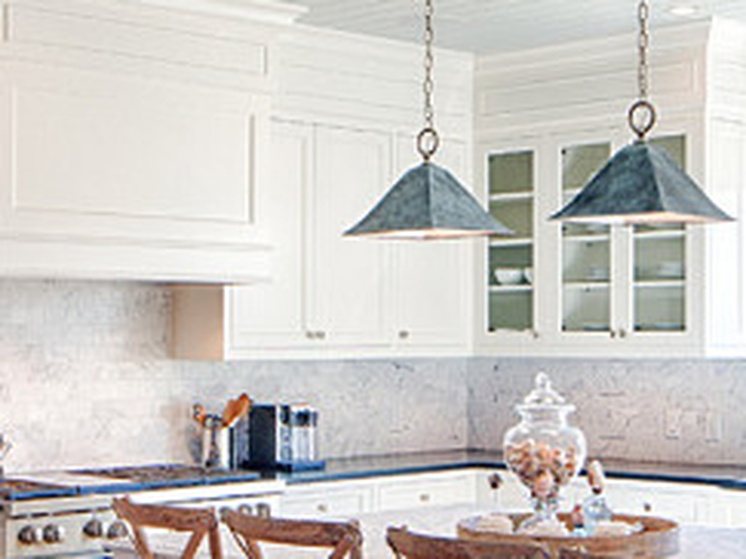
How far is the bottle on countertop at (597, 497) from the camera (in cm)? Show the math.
Edge pixels: (588, 460), (599, 529)
Actual size ≈ 17.4 cm
Size in the image = √((599 - 588)² + (529 - 460)²) = 70 px
Focal length ≈ 1710 px
Depth = focal length × actual size / size in the image = 1710 × 17.4 / 70 = 425.1 cm
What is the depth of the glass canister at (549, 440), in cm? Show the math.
Edge pixels: (540, 373), (550, 526)
Actual size ≈ 36.7 cm
Size in the image = √((550 - 540)² + (526 - 373)²) = 153 px
Depth = focal length × actual size / size in the image = 1710 × 36.7 / 153 = 410.2 cm
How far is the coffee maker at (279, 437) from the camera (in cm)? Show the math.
Edge pixels: (245, 436), (319, 436)
Actual size ≈ 28.1 cm
Size in the image = 319 - 245 = 74 px
Depth = focal length × actual size / size in the image = 1710 × 28.1 / 74 = 649.3 cm
